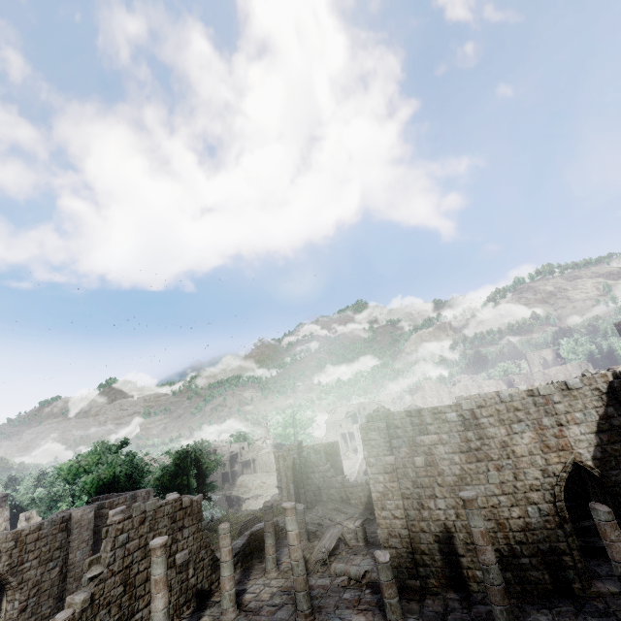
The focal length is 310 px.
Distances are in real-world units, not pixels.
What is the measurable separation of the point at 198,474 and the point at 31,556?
15.8 meters

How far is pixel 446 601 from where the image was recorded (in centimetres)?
1169

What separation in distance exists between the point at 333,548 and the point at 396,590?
865cm

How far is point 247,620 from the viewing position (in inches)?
492

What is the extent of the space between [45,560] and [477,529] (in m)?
25.0

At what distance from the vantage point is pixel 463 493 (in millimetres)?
10617

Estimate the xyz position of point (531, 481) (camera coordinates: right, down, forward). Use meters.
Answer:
(8.65, 6.71, 12.16)

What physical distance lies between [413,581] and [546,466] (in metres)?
7.09

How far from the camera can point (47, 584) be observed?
62.0ft

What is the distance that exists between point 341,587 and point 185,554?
7.26 m

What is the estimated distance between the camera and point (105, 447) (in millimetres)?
43844

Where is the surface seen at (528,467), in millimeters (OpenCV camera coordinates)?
(8638, 6214, 12312)

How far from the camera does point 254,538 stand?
62.4 ft

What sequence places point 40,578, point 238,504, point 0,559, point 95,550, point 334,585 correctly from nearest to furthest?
point 334,585 → point 0,559 → point 40,578 → point 95,550 → point 238,504

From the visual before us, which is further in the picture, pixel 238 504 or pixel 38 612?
pixel 238 504

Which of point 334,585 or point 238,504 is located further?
point 238,504

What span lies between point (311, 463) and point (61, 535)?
17256 mm

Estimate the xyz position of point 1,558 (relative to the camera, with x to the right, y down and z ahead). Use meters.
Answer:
(-17.36, 13.92, 17.44)

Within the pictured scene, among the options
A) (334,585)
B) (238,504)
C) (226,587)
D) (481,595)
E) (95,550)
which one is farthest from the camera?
(238,504)

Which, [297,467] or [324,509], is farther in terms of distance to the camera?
[297,467]

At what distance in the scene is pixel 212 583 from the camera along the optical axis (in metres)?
15.5

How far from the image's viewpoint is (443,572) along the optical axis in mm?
12609

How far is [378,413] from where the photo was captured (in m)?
15.2
